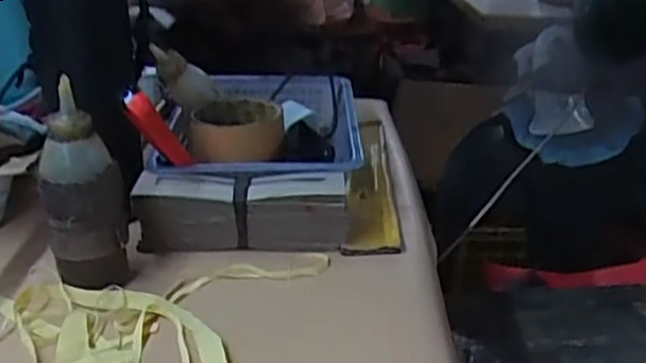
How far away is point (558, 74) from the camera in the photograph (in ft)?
2.835

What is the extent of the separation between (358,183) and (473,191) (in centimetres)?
48.8

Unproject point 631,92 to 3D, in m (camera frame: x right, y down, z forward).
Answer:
(0.392, -0.113, 0.865)

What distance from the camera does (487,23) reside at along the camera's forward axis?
65.20 inches

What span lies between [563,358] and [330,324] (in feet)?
1.042

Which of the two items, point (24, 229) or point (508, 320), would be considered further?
point (508, 320)

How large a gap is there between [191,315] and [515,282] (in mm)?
544

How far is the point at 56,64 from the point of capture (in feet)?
1.790

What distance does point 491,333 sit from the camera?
27.44 inches

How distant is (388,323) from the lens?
464 millimetres

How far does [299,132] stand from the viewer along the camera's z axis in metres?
0.672

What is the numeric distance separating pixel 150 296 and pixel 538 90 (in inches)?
23.35

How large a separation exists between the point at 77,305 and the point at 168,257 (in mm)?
83

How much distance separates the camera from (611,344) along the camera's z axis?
0.698 meters

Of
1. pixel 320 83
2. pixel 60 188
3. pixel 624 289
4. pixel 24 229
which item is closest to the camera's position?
pixel 60 188

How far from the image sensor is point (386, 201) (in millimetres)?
590

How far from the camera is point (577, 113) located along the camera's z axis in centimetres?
85.1

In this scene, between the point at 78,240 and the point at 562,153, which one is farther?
the point at 562,153

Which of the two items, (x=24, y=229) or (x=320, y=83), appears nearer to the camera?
(x=24, y=229)

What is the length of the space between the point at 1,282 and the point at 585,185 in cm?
74.1

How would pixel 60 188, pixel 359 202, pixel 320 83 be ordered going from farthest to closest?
pixel 320 83 → pixel 359 202 → pixel 60 188

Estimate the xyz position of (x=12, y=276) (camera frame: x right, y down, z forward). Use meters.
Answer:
(-0.226, 0.069, 0.495)

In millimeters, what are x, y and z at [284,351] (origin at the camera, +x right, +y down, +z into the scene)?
(-24, 107, 425)
